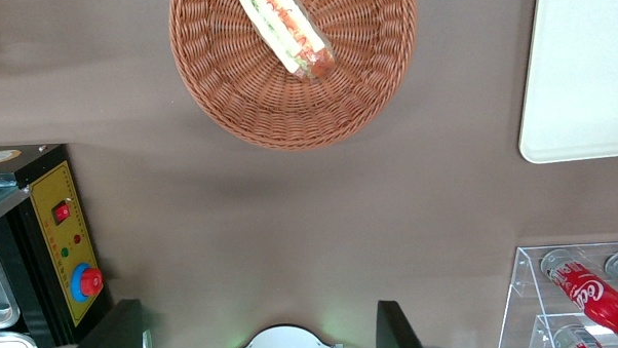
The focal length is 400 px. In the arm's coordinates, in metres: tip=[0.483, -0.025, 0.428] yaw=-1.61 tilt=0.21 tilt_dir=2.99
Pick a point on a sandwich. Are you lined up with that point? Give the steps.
Sandwich: pixel (284, 22)
Going straight down, the gripper lands at: (288, 106)
Offset right in the picture ≈ 0.000 m
Offset up in the picture ≈ 0.109 m
Picture right, in the arm's axes = (cos(yaw), sin(yaw)) = (cos(-1.61), sin(-1.61)) = (-0.039, -0.999)
Picture up, in the arm's axes = (-sin(yaw), cos(yaw)) = (0.999, -0.039)
Move = offset right · picture right + offset up · picture up = 0.000 · (-0.039, -0.999) + 0.109 · (0.999, -0.039) = (0.109, -0.004) m
Goal = tip + move = (0.483, -0.025) + (0.109, -0.004) = (0.592, -0.029) m
Length of the move = √(0.109² + (-0.004)²) = 0.109 m
Lined up (within 0.02 m)? 0.109 ≥ 0.02, so no
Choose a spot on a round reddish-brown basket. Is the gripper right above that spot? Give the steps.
Round reddish-brown basket: pixel (218, 81)
Going straight down, the gripper lands at: (288, 106)
Offset right in the picture ≈ -0.092 m
Offset up in the picture ≈ 0.036 m
Picture right, in the arm's axes = (cos(yaw), sin(yaw)) = (cos(-1.61), sin(-1.61)) = (-0.039, -0.999)
Picture up, in the arm's axes = (-sin(yaw), cos(yaw)) = (0.999, -0.039)
Move = offset right · picture right + offset up · picture up = -0.092 · (-0.039, -0.999) + 0.036 · (0.999, -0.039) = (0.040, 0.091) m
Goal = tip + move = (0.483, -0.025) + (0.040, 0.091) = (0.523, 0.066) m
Length of the move = √(0.040² + 0.091²) = 0.099 m
Lined up (within 0.02 m)? 0.099 ≥ 0.02, so no
